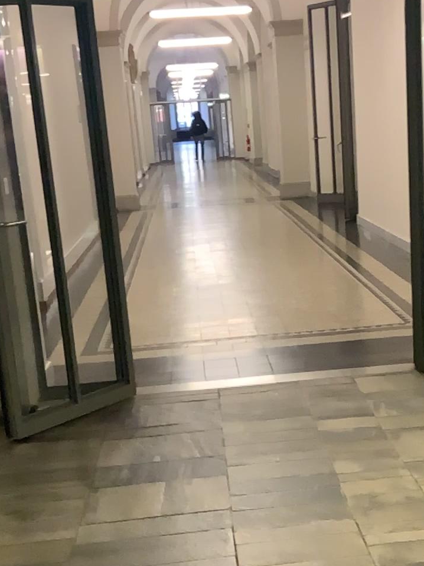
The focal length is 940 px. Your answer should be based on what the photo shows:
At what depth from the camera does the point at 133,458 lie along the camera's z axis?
4226mm

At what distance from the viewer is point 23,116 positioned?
463 cm

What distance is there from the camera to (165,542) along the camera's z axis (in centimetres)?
335

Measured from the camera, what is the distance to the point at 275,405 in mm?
4776

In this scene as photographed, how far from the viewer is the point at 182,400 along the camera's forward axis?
16.3 ft

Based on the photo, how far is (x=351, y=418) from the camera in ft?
14.8

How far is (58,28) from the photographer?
187 inches
